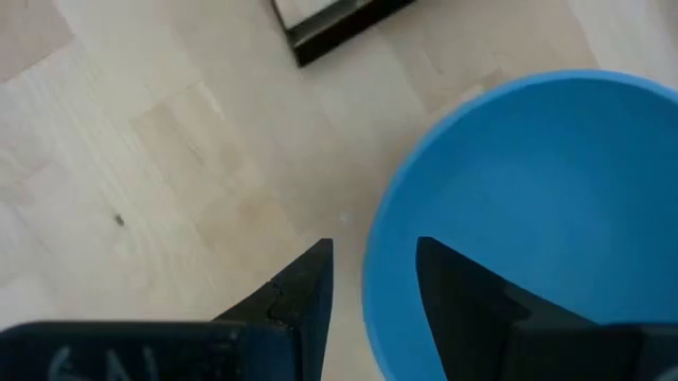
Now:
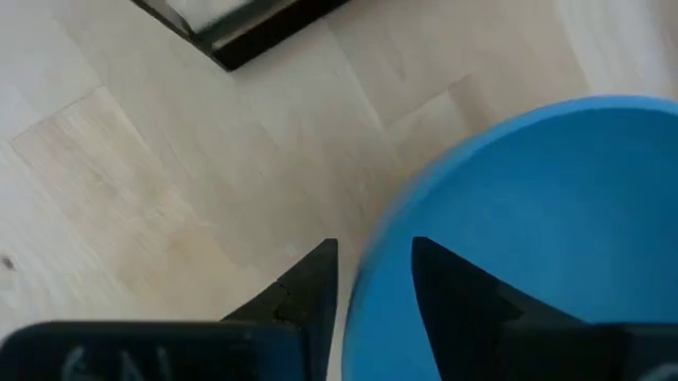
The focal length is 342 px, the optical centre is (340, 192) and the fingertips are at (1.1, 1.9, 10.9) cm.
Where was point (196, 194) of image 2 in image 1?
[268, 168]
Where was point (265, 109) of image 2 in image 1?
[326, 99]
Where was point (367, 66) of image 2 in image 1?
[412, 62]
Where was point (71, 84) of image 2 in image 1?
[178, 77]
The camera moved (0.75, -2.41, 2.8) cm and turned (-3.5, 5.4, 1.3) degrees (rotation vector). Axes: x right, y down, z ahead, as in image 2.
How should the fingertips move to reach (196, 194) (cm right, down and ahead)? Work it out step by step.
Match in image 1: (268, 168)
Lens distortion: small
Without the rotation = (268, 168) rotated by (3.5, -5.4, -1.3) degrees = (232, 148)
Parallax in y = 148 - 194 = -46 px
Pixels from centre = 148 - 192 = -44 px
Depth = (focal length * move down - pixels from centre * move ahead) / parallax = (342 * (-2.41) - (-44) * 2.8) / (-46) = (-824.22 - (-123.2)) / (-46) = -701.02 / (-46) = 15.2 cm
Right of the camera = (x - centre x) * depth / focal length = (196 - 340) * 15.2 / 342 = -6.4 cm
Down from the camera = (y - centre y) * depth / focal length = (194 - 192) * 15.2 / 342 = 0.1 cm
From the fingertips = (right, down, depth) - fingertips = (-6.4, 0.1, 15.2) - (1.1, 1.9, 10.9) = (-7.5, -1.8, 4.3) cm
Is that point where the fingertips would close? no
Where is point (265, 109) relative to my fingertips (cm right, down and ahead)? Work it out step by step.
Match in image 1: (326, 99)
Lens distortion: small
Without the rotation = (326, 99) rotated by (3.5, -5.4, -1.3) degrees = (290, 76)
Parallax in y = 76 - 109 = -33 px
Pixels from centre = 76 - 192 = -116 px
Depth = (focal length * move down - pixels from centre * move ahead) / parallax = (342 * (-2.41) - (-116) * 2.8) / (-33) = (-824.22 - (-324.8)) / (-33) = -499.42 / (-33) = 15.1 cm
Right of the camera = (x - centre x) * depth / focal length = (265 - 340) * 15.1 / 342 = -3.3 cm
Down from the camera = (y - centre y) * depth / focal length = (109 - 192) * 15.1 / 342 = -3.7 cm
From the fingertips = (right, down, depth) - fingertips = (-3.3, -3.7, 15.1) - (1.1, 1.9, 10.9) = (-4.4, -5.6, 4.2) cm
Is that point where the fingertips would close? no
